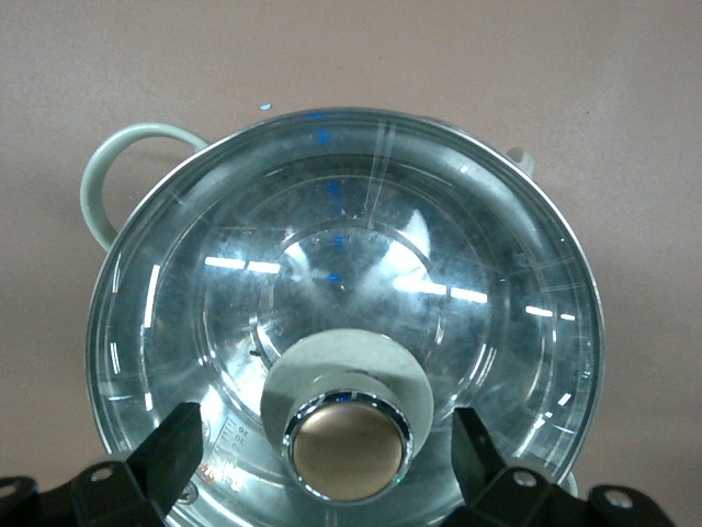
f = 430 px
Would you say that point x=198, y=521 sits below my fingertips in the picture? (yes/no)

yes

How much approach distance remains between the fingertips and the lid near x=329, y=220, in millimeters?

approx. 109 millimeters

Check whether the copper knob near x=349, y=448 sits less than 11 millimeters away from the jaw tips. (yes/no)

no

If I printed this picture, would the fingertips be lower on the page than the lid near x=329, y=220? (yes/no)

yes

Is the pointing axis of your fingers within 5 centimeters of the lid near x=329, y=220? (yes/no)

no

